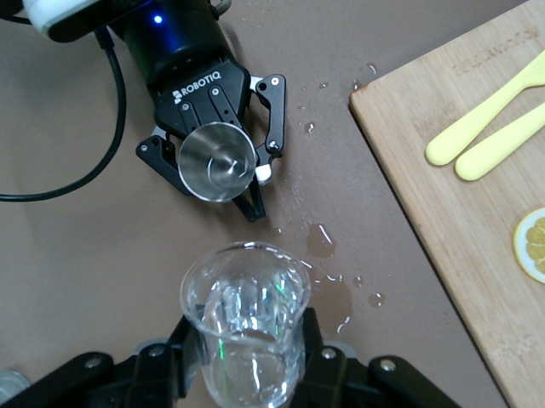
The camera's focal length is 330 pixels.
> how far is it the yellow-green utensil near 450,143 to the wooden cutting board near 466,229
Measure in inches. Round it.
3 inches
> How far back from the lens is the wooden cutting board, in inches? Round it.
10 inches
